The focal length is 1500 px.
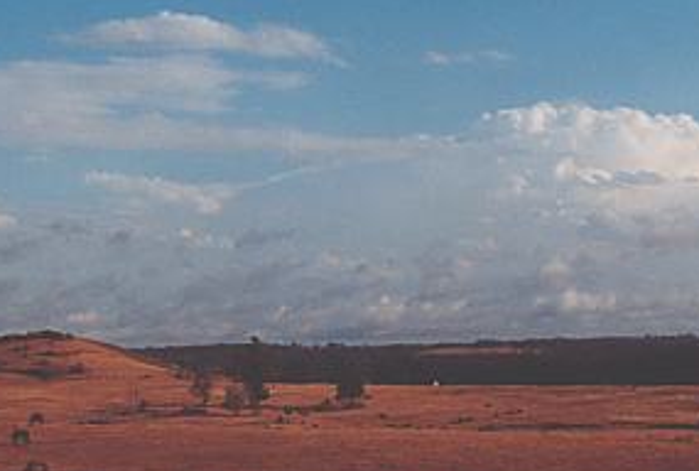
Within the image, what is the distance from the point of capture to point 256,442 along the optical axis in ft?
243

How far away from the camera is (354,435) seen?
7993 cm

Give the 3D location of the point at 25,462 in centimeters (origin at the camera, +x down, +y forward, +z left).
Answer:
(970, 6525, 1383)

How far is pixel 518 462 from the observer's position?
6211 cm

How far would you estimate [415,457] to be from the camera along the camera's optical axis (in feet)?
213

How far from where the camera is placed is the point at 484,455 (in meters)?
65.9

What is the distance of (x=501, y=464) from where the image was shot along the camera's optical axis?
2406 inches

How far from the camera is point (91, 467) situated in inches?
2505

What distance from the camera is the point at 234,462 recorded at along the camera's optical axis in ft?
211

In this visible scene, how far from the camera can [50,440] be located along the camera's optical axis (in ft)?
260
